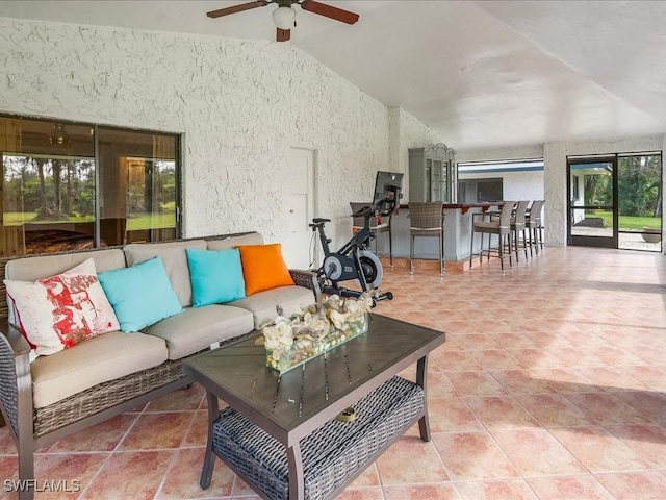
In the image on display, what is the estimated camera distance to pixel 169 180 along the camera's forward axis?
4.38 meters

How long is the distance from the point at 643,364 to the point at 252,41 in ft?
16.8

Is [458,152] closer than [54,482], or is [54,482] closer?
[54,482]

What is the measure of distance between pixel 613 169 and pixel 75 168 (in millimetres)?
10609

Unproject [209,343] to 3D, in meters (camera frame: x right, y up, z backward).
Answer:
(-0.75, -0.57, -2.43)

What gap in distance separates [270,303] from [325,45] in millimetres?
4048

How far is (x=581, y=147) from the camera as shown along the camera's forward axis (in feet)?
31.7

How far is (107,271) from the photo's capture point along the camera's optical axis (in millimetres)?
2400

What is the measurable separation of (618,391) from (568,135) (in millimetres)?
8408

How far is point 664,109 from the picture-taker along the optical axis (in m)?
5.68

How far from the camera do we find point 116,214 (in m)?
3.98

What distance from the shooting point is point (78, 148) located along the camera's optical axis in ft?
12.0

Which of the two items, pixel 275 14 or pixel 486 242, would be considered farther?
pixel 486 242

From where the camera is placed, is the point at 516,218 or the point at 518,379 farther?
the point at 516,218

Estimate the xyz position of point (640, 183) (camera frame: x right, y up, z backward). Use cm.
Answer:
(694, 149, -897)

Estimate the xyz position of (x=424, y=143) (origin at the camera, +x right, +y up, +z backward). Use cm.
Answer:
(197, 231, -859)

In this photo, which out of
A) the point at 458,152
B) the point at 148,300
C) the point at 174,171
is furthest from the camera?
the point at 458,152

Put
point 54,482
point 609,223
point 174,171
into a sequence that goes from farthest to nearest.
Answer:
1. point 609,223
2. point 174,171
3. point 54,482

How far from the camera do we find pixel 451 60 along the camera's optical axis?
5.32 meters

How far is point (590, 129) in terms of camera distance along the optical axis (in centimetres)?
840

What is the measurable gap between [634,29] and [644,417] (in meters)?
2.66

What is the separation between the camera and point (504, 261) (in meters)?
7.40

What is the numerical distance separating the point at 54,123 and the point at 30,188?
0.60 meters
